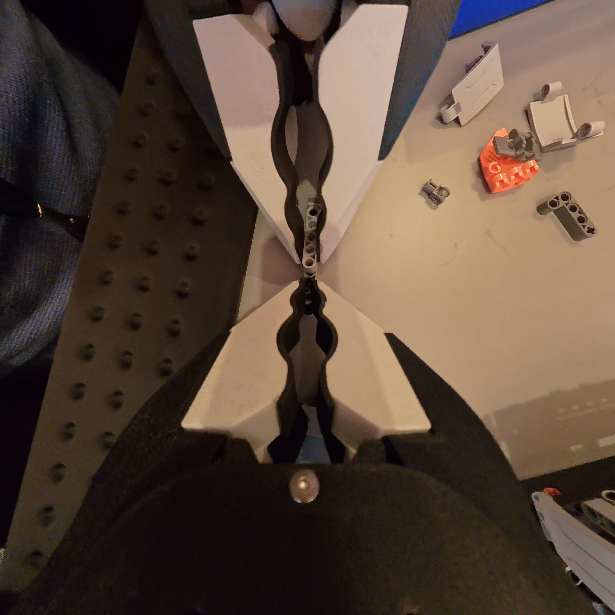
**In terms of distance to the camera, which is greater: the spot at (81, 304) or the spot at (600, 513)? Reply in plain English.**
That's the spot at (81, 304).

**Distance from the spot at (8, 514) to the spot at (81, 304), in cm? Reply in plain English.**
The distance is about 13.0 centimetres.

**is the spot at (595, 337) nearer to camera compared to the spot at (270, 86)
(Y/N)**
N

**What's the distance from my viewpoint to the spot at (96, 326), in cm? Reply in plain English.**
Maybe 14.6 centimetres.

**Quick one: depth of the spot at (467, 44), in cm? Reply in plain English.**
Roughly 17.7 centimetres.

